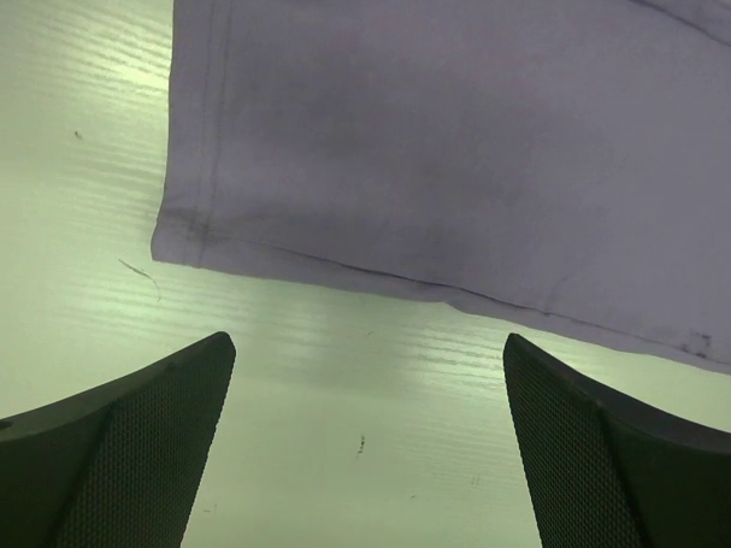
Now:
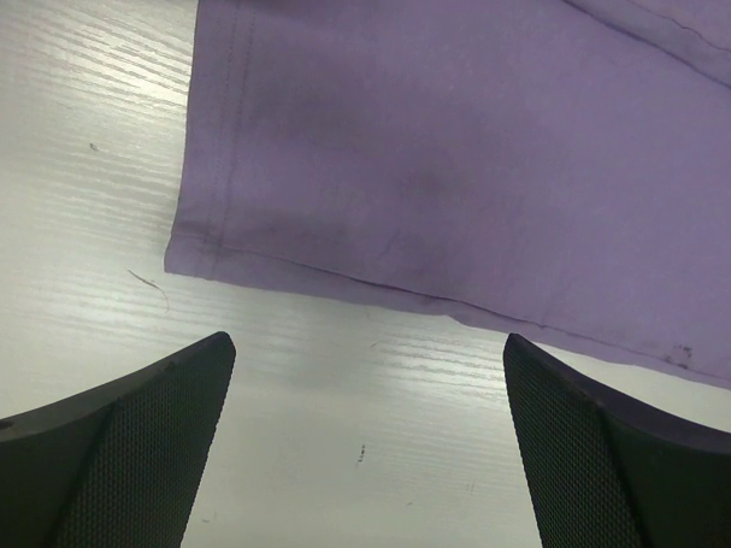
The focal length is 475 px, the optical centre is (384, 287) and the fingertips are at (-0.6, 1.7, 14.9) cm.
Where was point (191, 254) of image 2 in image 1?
[177, 242]
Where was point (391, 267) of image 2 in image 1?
[384, 253]
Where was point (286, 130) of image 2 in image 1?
[270, 113]
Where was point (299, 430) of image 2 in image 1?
[299, 422]
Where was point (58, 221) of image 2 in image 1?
[46, 210]
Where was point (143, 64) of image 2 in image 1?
[124, 49]
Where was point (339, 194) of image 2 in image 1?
[327, 178]
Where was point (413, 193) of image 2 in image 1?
[405, 176]
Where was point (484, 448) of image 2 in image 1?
[489, 441]
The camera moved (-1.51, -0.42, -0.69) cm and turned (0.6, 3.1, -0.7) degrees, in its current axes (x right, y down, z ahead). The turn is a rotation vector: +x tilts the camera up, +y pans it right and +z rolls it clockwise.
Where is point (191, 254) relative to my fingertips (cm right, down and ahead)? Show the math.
Same point in image 1: (177, 242)
Lens distortion: small
Corrected for the turn = (177, 242) rotated by (-0.6, -3.1, 0.7) degrees = (146, 243)
Parallax in x = 146 - 191 = -45 px
Pixels from centre = 146 - 384 = -238 px
Depth = (focal length · move right - pixels from centre · move ahead) / parallax = (475 · (-1.51) - (-238) · (-0.69)) / (-45) = (-717.25 - 164.22) / (-45) = -881.47 / (-45) = 19.6 cm
Right of the camera = (x - centre x) · depth / focal length = (191 - 384) · 19.6 / 475 = -8.0 cm
Down from the camera = (y - centre y) · depth / focal length = (254 - 287) · 19.6 / 475 = -1.4 cm
Offset = (right, down, depth) - fingertips = (-8.0, -1.4, 19.6) - (-0.6, 1.7, 14.9) = (-7.4, -3.1, 4.7) cm
Between the fingers? no
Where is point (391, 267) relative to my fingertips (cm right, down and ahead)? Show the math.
Same point in image 1: (384, 253)
Lens distortion: small
Corrected for the turn = (384, 253) rotated by (-0.6, -3.1, 0.7) degrees = (359, 258)
Parallax in x = 359 - 391 = -32 px
Pixels from centre = 359 - 384 = -25 px
Depth = (focal length · move right - pixels from centre · move ahead) / parallax = (475 · (-1.51) - (-25) · (-0.69)) / (-32) = (-717.25 - 17.25) / (-32) = -734.5 / (-32) = 23.0 cm
Right of the camera = (x - centre x) · depth / focal length = (391 - 384) · 23.0 / 475 = 0.3 cm
Down from the camera = (y - centre y) · depth / focal length = (267 - 287) · 23.0 / 475 = -1.0 cm
Offset = (right, down, depth) - fingertips = (0.3, -1.0, 23.0) - (-0.6, 1.7, 14.9) = (0.9, -2.7, 8.1) cm
Between the fingers? no
